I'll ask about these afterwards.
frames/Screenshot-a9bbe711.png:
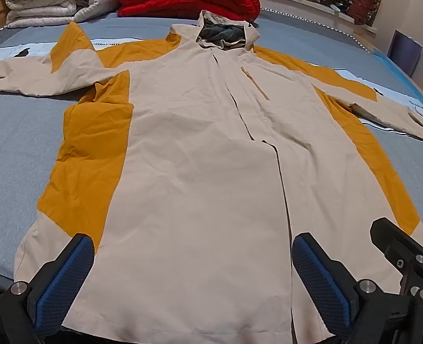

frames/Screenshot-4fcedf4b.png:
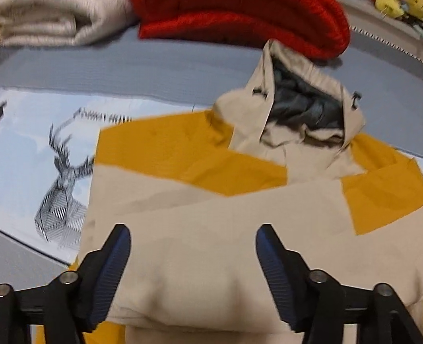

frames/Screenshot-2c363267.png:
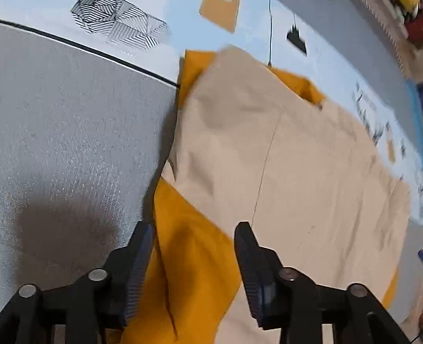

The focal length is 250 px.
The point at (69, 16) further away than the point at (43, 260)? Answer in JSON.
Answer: {"estimate": true}
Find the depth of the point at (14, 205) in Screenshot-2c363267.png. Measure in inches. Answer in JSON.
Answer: {"estimate_in": 6.0}
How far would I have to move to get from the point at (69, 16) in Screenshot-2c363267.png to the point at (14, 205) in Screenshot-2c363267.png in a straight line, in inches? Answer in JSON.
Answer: {"estimate_in": 7.9}
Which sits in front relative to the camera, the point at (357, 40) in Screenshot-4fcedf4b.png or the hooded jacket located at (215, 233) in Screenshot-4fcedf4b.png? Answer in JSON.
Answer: {"estimate": "hooded jacket located at (215, 233) in Screenshot-4fcedf4b.png"}
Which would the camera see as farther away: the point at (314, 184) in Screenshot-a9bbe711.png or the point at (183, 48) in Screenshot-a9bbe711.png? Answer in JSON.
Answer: {"estimate": "point at (183, 48) in Screenshot-a9bbe711.png"}
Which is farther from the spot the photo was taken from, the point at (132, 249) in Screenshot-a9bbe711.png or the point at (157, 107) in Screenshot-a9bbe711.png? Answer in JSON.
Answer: {"estimate": "point at (157, 107) in Screenshot-a9bbe711.png"}
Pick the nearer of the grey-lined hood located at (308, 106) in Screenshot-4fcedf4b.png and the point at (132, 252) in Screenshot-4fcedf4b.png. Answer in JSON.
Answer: {"estimate": "point at (132, 252) in Screenshot-4fcedf4b.png"}
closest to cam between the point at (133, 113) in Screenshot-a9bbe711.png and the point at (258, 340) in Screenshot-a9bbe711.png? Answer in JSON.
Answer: {"estimate": "point at (258, 340) in Screenshot-a9bbe711.png"}
